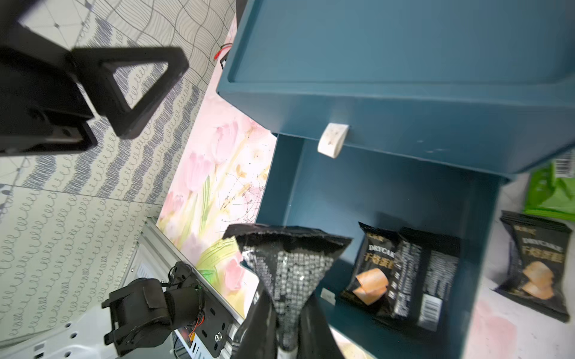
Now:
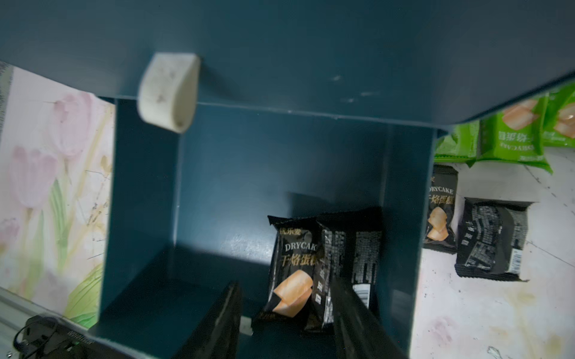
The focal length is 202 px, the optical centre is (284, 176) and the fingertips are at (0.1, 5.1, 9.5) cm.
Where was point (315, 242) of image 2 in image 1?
[394, 251]
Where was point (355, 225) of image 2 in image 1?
[431, 243]
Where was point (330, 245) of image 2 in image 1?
[407, 253]
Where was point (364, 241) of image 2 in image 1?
[438, 260]
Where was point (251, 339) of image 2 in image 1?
[334, 306]
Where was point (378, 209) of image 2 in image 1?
[457, 239]
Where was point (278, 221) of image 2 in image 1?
[367, 227]
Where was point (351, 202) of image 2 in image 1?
[431, 228]
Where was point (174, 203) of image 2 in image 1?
[288, 203]
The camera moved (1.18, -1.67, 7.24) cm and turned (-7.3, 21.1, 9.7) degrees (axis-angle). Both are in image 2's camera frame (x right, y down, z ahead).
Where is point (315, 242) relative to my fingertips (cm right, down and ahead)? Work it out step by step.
Match in image 1: (394, 251)
Lens distortion: small
With the camera's turn undone = (394, 251) rotated by (7.3, -21.1, -9.7) degrees = (316, 205)
Parallax in y = 205 - 242 = -37 px
Pixels from centre = 205 - 176 = 29 px
Depth = (focal length * move down - pixels from centre * move ahead) / parallax = (202 * (-1.67) - 29 * 7.24) / (-37) = (-337.34 - 209.96) / (-37) = -547.3 / (-37) = 14.8 cm
Right of the camera ~ 2.3 cm
Down from the camera ~ 4.5 cm
Offset = (right, down, depth) - fingertips = (2.3, 4.5, 14.8) - (0.1, 5.1, 9.5) = (2.2, -0.6, 5.3) cm
Between the fingers? no
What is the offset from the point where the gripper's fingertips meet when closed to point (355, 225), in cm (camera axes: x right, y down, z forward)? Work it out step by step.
Match in image 1: (431, 243)
Lens distortion: small
With the camera's turn undone = (431, 243) rotated by (7.3, -21.1, -9.7) degrees = (341, 192)
Parallax in y = 192 - 225 = -33 px
Pixels from centre = 192 - 176 = 16 px
Depth = (focal length * move down - pixels from centre * move ahead) / parallax = (202 * (-1.67) - 16 * 7.24) / (-33) = (-337.34 - 115.84) / (-33) = -453.18 / (-33) = 13.7 cm
Right of the camera ~ 4.9 cm
Down from the camera ~ 3.1 cm
Offset = (right, down, depth) - fingertips = (4.9, 3.1, 13.7) - (0.1, 5.1, 9.5) = (4.8, -2.0, 4.2) cm
Between the fingers? no
